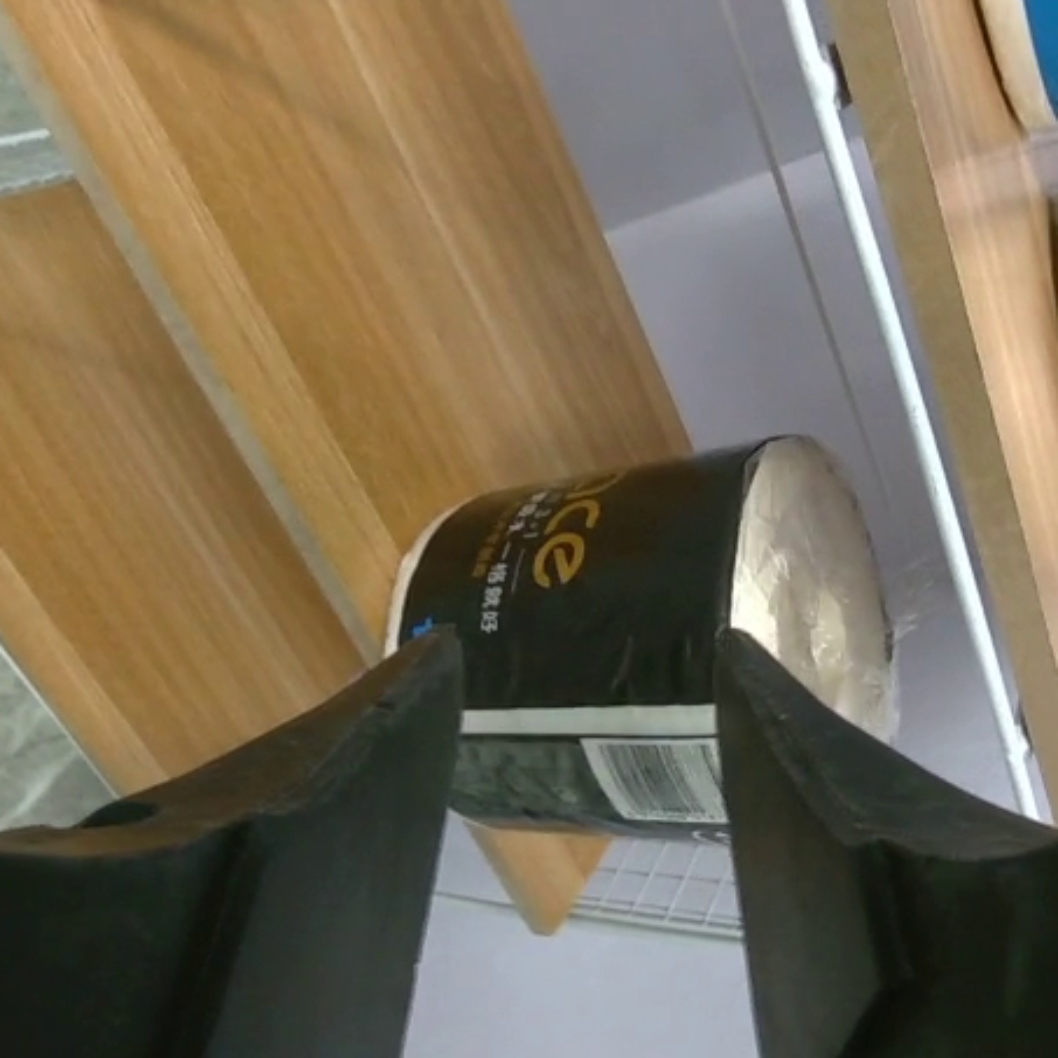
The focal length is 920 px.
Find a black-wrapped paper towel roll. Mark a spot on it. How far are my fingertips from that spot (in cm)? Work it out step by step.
Where the fingertips would meet: at (584, 648), depth ≈ 14.9 cm
Black-wrapped paper towel roll: at (587, 592), depth ≈ 21.0 cm
Forward = object depth - fingertip depth = 21.0 - 14.9 = 6.1 cm
Right of the fingertips ≈ -0.2 cm
Down from the fingertips ≈ -0.5 cm
Distance = sqrt(forward^2 + right^2 + down^2) = sqrt(6.1^2 + (-0.2)^2 + (-0.5)^2) = 6.1 cm
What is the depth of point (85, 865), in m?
0.046
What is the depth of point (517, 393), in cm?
31.0
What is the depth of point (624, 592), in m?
0.204
